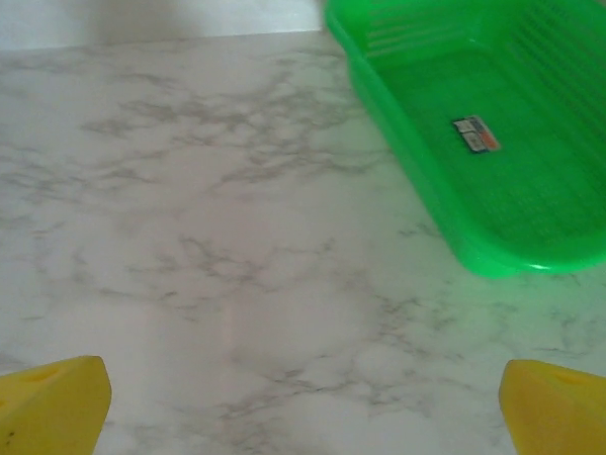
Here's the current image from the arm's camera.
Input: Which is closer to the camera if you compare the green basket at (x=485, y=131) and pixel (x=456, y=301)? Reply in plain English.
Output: When the green basket at (x=485, y=131) and pixel (x=456, y=301) are compared by distance to the camera, the closer is pixel (x=456, y=301).
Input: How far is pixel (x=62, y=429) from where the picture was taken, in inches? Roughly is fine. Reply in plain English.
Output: The distance from the camera to pixel (x=62, y=429) is 3 in.
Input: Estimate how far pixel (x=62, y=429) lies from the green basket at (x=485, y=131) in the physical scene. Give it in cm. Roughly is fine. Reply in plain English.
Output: The distance of the green basket at (x=485, y=131) from pixel (x=62, y=429) is about 46 cm.
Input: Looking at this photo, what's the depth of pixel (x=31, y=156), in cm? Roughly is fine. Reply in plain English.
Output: Pixel (x=31, y=156) is at a depth of 45 cm.
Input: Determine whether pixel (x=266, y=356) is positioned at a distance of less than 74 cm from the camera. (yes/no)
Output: Yes
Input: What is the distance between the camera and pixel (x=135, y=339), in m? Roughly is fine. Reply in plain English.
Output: Measured from the camera, pixel (x=135, y=339) is 0.33 m away.
